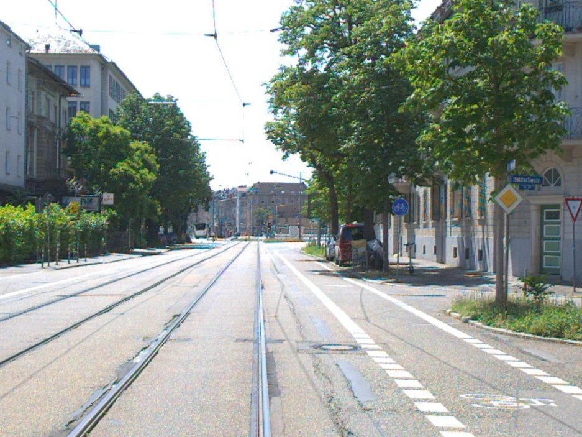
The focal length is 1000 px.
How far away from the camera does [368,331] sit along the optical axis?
53.1ft

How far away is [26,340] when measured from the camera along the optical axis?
47.3 feet

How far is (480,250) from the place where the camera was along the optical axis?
135ft

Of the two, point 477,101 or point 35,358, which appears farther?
point 477,101

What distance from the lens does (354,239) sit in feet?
144

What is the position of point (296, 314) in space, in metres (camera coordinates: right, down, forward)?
(0.10, 1.76, 19.18)

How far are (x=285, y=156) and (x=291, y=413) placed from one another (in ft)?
182

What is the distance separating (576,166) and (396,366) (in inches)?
923

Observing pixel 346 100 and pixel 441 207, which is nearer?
pixel 346 100

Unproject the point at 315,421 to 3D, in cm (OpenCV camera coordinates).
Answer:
(21, 164, 846)

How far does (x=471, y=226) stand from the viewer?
140ft

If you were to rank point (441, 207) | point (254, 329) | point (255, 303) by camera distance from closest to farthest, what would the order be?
1. point (254, 329)
2. point (255, 303)
3. point (441, 207)

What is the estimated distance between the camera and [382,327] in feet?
55.1

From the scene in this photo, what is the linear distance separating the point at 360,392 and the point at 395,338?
5.32m

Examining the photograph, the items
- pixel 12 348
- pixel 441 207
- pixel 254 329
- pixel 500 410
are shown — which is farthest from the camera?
pixel 441 207

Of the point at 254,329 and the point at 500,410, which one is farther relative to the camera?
the point at 254,329

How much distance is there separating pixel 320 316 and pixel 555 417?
10.0 metres

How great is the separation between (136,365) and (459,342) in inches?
206

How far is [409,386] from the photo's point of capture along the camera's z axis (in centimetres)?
1045

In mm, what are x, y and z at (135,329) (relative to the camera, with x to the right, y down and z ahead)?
(-2478, 1691, 15951)

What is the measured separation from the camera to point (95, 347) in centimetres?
1330

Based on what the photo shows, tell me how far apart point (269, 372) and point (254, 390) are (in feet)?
5.01

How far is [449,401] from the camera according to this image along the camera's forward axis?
373 inches
